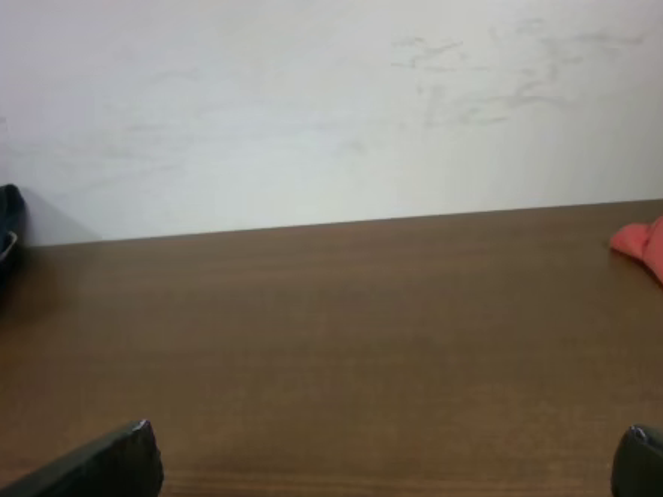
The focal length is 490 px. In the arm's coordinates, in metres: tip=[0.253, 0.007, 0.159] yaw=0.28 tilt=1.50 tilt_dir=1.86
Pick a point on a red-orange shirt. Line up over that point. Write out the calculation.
Red-orange shirt: pixel (662, 248)
Going straight down, the gripper lands: below the picture
Offset right in the picture ≈ 0.236 m
Offset up in the picture ≈ 0.335 m
Picture right, in the arm's axes = (cos(yaw), sin(yaw)) = (cos(0.28), sin(0.28)) = (0.961, 0.276)
Picture up, in the arm's axes = (-sin(yaw), cos(yaw)) = (-0.276, 0.961)
Move = offset right × picture right + offset up × picture up = 0.236 × (0.961, 0.276) + 0.335 × (-0.276, 0.961) = (0.134, 0.387) m
New position = tip + move = (0.253, 0.007) + (0.134, 0.387) = (0.387, 0.394) m
Length of the move = √(0.134² + 0.387²) = 0.410 m
Lined up to begin with (within 0.02 m)? 0.410 ≥ 0.02, so no
